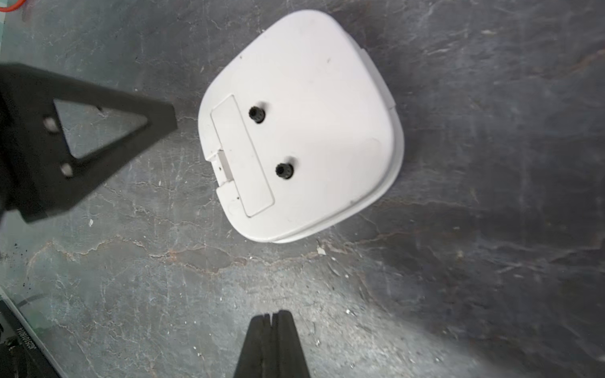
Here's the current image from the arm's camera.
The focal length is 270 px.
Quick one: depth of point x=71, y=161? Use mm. approx. 129 mm
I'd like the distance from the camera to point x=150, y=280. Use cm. approx. 20.9 cm
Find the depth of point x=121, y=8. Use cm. approx. 23.8 cm
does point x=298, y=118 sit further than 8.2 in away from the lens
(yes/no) no
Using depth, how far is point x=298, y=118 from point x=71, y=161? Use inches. approx. 4.8 in
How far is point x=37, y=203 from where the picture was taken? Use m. approx. 0.120 m
